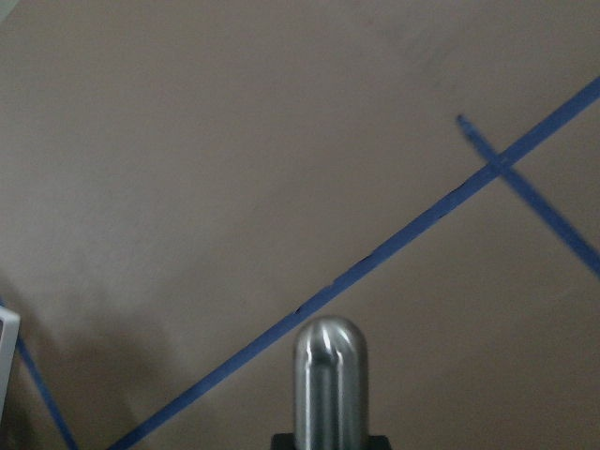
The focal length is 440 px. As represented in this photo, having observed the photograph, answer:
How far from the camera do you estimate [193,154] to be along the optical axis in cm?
33.7

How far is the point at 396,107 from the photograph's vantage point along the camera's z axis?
288 mm

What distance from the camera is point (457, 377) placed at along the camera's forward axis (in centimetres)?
26.5

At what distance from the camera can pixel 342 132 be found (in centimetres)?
29.9

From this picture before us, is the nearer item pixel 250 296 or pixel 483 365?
pixel 483 365

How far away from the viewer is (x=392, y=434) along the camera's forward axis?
0.904ft

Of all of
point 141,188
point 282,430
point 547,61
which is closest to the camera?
point 547,61

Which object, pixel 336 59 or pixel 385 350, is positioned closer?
pixel 385 350

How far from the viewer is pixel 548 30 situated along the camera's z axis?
0.26 meters

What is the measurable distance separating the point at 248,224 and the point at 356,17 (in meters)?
0.16

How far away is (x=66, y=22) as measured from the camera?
0.39 metres

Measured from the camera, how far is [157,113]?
350 millimetres

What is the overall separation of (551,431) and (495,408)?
3.1cm

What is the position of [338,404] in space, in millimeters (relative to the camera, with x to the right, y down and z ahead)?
(12, 55, 137)

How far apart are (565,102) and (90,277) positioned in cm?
36.7

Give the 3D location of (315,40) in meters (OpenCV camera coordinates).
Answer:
(0.011, -0.133, 0.310)

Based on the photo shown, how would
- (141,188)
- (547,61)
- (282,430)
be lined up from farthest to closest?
(141,188), (282,430), (547,61)

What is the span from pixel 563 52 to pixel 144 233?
1.030ft

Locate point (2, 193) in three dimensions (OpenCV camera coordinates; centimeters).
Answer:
(-27.6, -3.1, 40.2)

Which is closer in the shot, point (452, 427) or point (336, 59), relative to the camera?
point (452, 427)

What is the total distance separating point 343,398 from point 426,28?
245 mm

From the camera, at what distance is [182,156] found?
1.117 ft

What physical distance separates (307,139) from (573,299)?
0.19 meters
